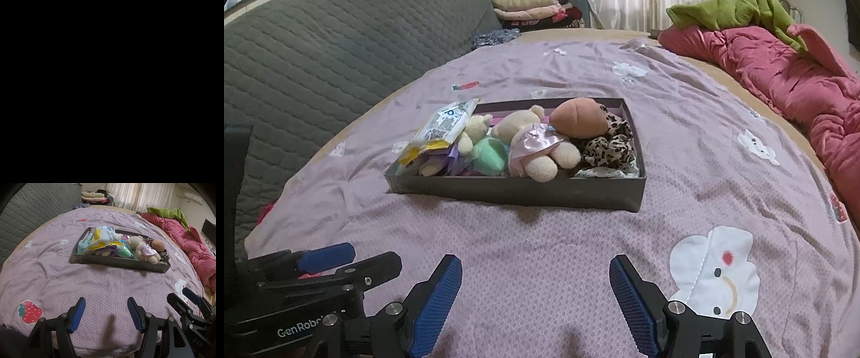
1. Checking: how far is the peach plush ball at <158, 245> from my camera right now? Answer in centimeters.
~18.7 centimetres
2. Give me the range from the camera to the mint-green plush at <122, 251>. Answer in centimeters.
~21.4 centimetres
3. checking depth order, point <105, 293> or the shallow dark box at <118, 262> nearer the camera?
point <105, 293>
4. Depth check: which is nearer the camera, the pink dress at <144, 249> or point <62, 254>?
the pink dress at <144, 249>
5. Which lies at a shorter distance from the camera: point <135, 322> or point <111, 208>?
point <135, 322>
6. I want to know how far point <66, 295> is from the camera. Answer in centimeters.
~15.6 centimetres
